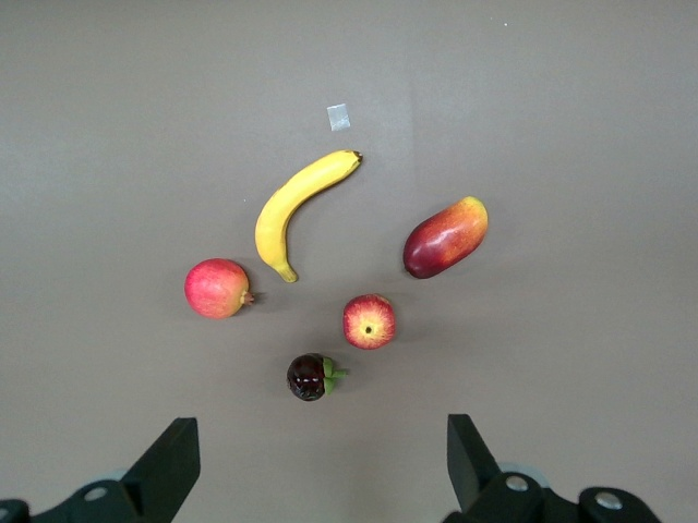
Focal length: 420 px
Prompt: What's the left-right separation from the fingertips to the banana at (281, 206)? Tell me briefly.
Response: Maybe 7.7 cm to the left.

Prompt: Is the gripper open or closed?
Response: It is open.

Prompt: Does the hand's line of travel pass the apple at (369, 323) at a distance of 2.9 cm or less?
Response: no

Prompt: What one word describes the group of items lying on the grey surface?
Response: Fruit

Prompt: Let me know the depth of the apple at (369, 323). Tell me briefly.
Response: 52.0 cm.

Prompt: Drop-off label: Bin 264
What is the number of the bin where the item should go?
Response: The item should go in bin 264.

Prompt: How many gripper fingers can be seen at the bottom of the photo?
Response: There are two gripper fingers in view.

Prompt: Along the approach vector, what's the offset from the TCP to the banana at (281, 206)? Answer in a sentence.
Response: It's 36.7 cm.

